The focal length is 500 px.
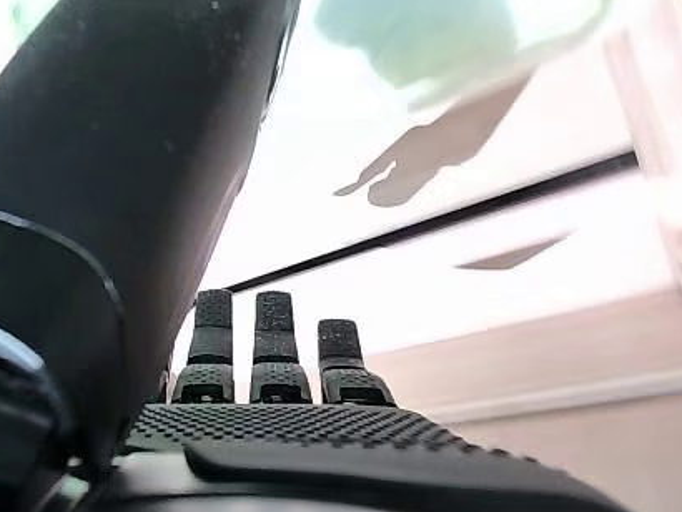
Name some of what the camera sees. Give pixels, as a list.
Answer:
- cabbage [441, 12]

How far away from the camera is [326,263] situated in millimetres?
279

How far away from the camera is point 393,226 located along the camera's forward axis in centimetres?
26.5

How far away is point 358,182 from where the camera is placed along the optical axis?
257 millimetres

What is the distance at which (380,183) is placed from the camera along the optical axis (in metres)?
0.256
